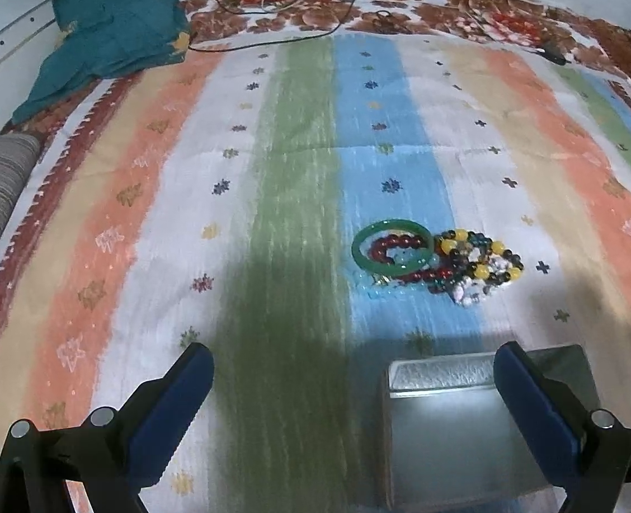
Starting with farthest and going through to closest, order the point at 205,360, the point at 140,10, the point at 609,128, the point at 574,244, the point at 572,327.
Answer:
the point at 140,10 > the point at 609,128 > the point at 574,244 > the point at 572,327 > the point at 205,360

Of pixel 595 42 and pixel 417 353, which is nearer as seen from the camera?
pixel 417 353

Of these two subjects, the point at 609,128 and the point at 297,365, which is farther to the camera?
the point at 609,128

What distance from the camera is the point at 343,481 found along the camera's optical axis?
0.198 meters

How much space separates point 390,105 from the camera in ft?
1.478

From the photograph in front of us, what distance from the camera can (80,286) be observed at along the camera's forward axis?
0.304 meters

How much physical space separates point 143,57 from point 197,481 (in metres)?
0.778

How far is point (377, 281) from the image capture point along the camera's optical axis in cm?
29.3

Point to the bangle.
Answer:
[391,245]

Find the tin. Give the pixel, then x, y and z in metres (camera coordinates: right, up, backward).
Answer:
(460, 435), at (0.101, -0.131, -0.209)

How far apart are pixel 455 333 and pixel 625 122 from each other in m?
0.663

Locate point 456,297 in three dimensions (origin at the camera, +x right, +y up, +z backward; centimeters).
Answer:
(12.0, -3.6, -27.7)

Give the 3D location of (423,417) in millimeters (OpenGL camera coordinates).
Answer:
(75, -117, -220)

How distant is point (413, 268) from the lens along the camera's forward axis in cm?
27.9

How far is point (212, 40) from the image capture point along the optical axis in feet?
2.124

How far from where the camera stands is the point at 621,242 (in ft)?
0.973

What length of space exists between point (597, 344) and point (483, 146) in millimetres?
278

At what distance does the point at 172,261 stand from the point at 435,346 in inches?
9.92

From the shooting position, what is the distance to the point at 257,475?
203 millimetres
